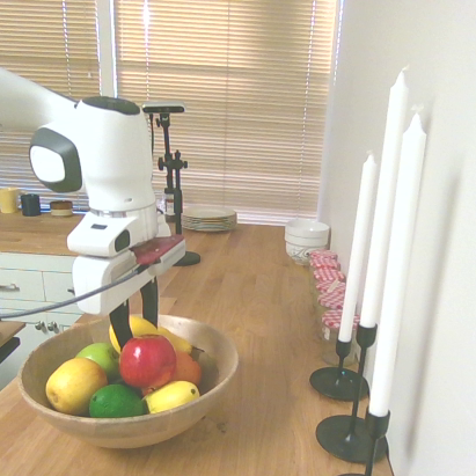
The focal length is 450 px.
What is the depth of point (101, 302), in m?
0.568
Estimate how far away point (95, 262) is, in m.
0.555
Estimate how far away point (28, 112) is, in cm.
71.3
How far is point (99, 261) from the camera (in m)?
0.555
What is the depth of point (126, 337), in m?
0.656
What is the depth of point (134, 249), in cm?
61.2
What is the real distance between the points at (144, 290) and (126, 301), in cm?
6.1
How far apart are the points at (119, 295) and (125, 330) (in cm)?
6.6
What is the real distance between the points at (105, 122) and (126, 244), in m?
0.148
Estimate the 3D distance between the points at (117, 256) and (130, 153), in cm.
12.8
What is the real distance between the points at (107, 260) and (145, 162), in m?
0.131
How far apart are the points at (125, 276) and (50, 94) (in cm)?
33.5
